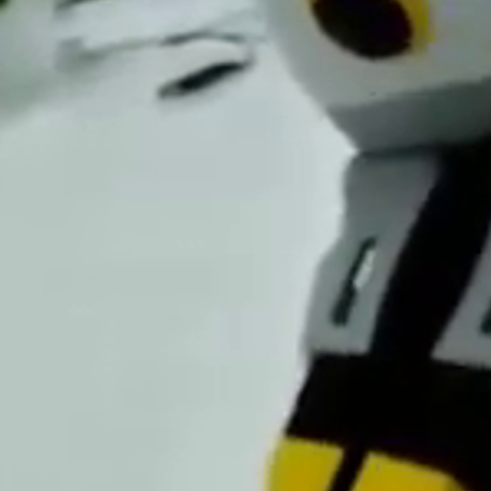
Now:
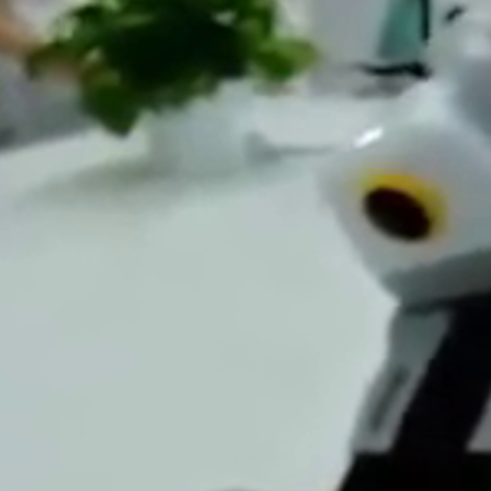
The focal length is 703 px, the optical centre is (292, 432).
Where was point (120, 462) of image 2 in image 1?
out of view
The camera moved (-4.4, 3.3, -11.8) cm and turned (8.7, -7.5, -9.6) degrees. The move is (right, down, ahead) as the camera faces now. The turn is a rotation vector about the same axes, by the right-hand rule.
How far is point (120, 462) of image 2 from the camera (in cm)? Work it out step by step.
Match in image 1: out of view, so can't triangulate
Depth: about 32.4 cm
